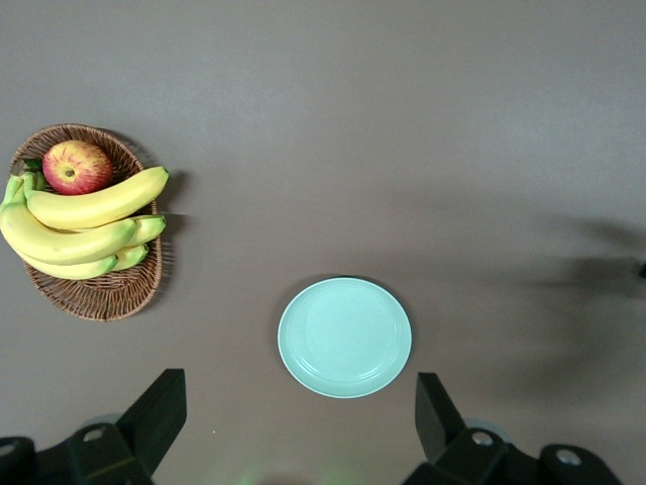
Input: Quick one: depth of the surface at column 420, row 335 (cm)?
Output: It's about 60.5 centimeters away.
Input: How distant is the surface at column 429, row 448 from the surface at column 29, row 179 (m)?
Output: It comes to 0.583 meters.
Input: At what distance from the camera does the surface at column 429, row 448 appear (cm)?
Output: Depth: 12.8 centimeters.
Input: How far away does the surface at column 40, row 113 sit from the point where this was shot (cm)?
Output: Looks like 53.6 centimeters.
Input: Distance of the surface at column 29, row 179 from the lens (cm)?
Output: Looks like 50.3 centimeters.
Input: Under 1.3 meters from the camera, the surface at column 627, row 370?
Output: yes
